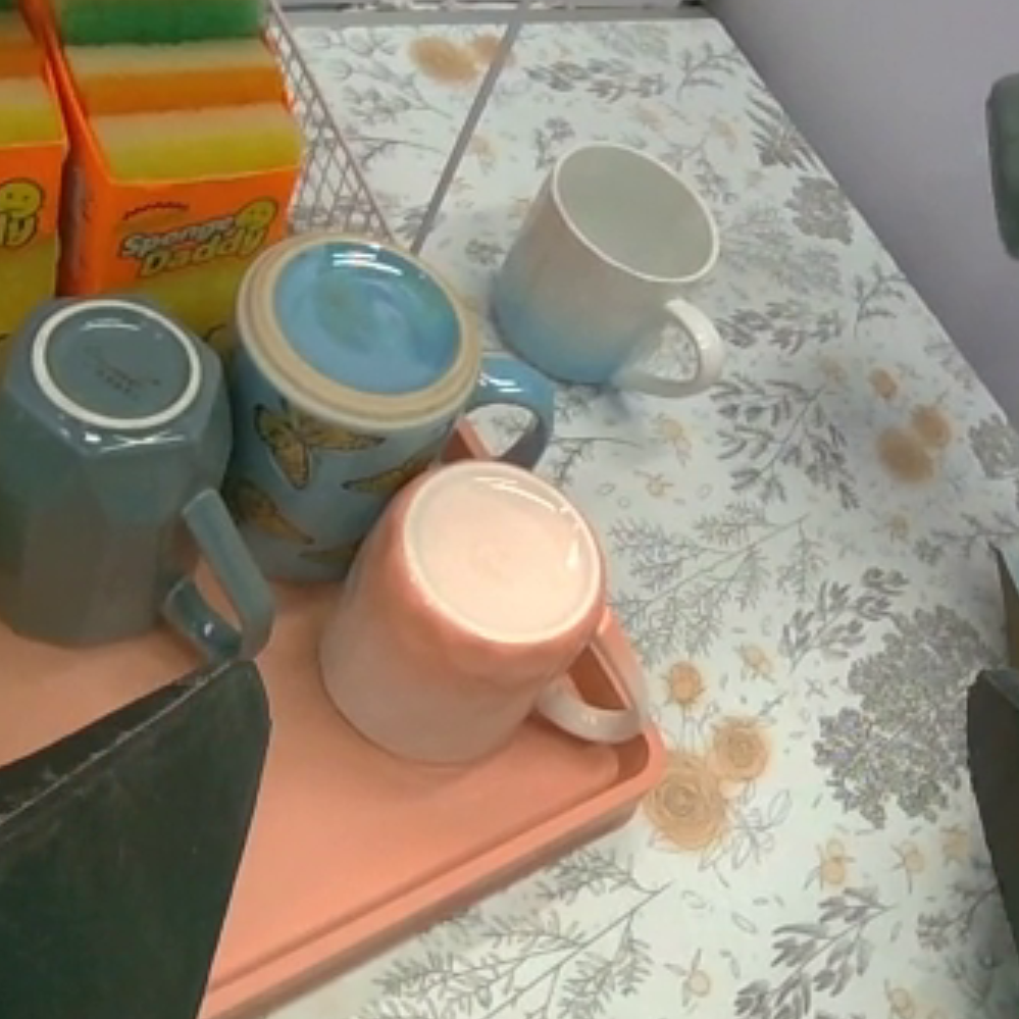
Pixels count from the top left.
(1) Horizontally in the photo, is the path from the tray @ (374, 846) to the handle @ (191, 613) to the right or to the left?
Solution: Left
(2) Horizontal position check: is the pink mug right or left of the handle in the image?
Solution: Right
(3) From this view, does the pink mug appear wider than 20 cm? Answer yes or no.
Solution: No
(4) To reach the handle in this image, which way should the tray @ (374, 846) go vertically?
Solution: Up
